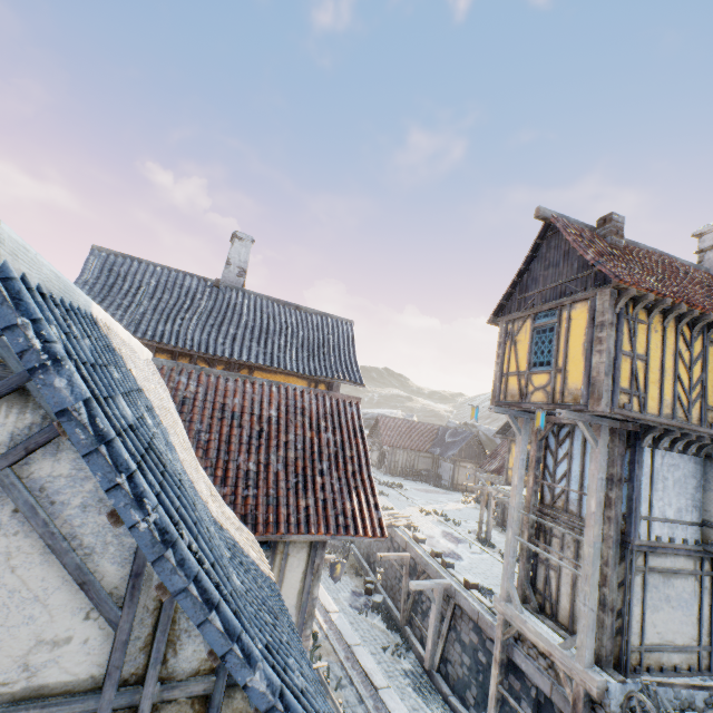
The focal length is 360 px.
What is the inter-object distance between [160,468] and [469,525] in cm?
2490

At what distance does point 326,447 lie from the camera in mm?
8953

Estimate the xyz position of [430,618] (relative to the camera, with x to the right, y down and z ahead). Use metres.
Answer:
(2.83, 10.02, 13.62)

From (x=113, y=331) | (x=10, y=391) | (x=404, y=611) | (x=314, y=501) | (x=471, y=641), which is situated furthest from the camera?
(x=404, y=611)

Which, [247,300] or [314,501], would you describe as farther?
[247,300]

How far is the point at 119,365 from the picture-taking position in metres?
2.83

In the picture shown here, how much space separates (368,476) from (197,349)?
22.2 ft

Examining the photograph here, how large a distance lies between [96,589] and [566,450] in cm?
1212

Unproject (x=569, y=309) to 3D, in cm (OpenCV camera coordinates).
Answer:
(578, -128, 966)

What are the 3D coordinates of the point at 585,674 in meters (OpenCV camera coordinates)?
(5.29, 7.35, 8.23)

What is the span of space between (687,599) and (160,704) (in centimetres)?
1257

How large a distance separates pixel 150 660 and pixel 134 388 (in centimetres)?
191

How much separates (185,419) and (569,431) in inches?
430

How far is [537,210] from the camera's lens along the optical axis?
1089cm

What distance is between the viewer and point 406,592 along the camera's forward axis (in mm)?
15930

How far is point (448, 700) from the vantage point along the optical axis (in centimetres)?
1205

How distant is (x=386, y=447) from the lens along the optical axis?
3897 centimetres

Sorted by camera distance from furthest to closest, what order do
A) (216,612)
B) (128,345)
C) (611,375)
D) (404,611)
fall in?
(404,611), (611,375), (128,345), (216,612)

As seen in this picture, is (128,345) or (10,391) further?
(128,345)

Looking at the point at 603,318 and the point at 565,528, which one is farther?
the point at 565,528

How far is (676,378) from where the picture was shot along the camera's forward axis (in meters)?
8.90

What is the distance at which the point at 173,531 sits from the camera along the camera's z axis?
67.2 inches

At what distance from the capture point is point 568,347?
948 centimetres
